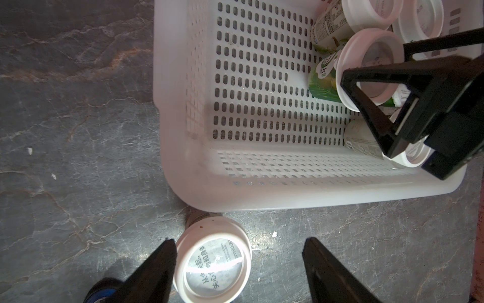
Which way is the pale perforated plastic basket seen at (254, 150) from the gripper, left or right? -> right
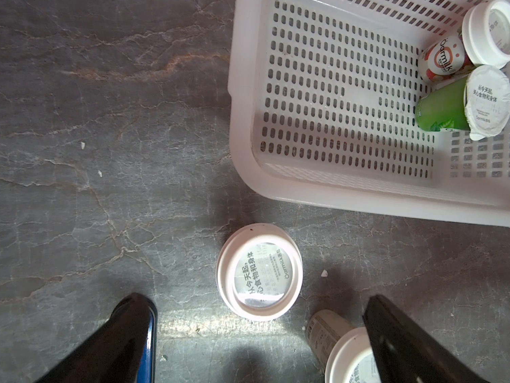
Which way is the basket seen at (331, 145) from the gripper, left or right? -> right
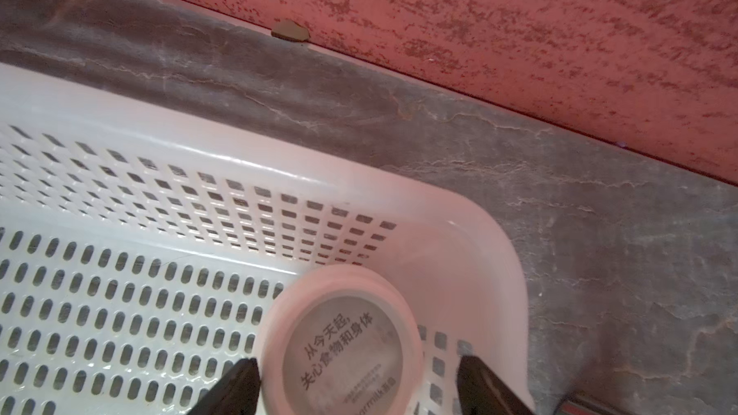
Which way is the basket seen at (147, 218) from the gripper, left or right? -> left
